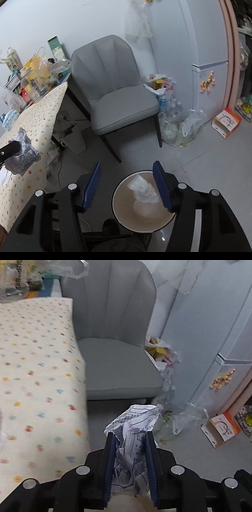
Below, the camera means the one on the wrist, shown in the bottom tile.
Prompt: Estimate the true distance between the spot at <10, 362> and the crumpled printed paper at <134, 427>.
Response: 0.213 meters.

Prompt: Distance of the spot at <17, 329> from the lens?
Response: 0.287 meters.

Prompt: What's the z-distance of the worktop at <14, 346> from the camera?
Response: 0.248 meters.

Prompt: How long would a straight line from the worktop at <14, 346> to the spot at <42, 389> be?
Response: 0.120 meters.

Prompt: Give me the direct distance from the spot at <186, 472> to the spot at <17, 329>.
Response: 0.356 meters.

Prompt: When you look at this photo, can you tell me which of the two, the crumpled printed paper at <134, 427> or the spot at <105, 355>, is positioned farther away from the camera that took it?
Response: The spot at <105, 355>.

